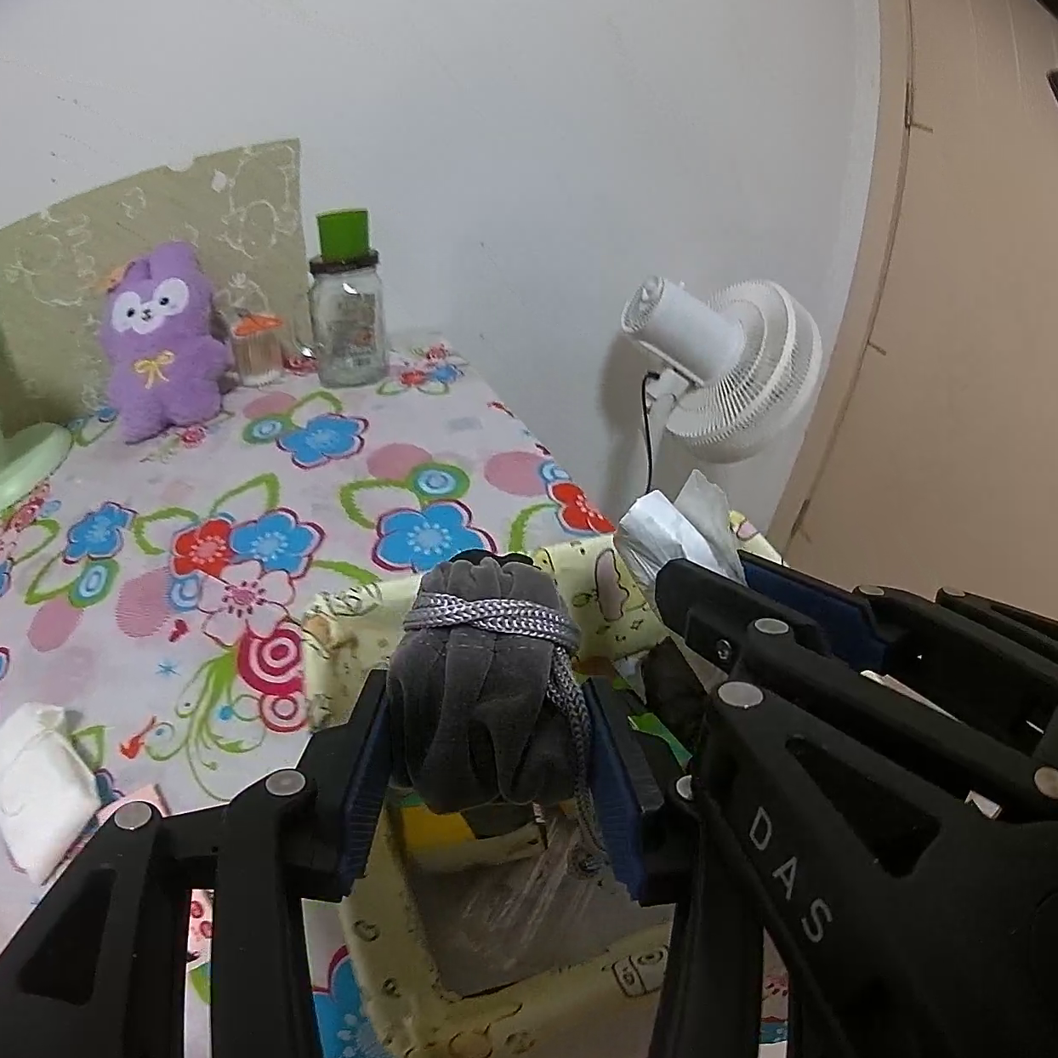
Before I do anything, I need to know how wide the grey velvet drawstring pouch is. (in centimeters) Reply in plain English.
About 4.0 centimeters across.

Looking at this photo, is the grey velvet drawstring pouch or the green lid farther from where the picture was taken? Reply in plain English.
The green lid, by depth.

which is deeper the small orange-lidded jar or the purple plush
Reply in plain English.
The small orange-lidded jar lies farther out.

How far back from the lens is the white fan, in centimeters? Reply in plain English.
The camera is 61.5 centimeters from the white fan.

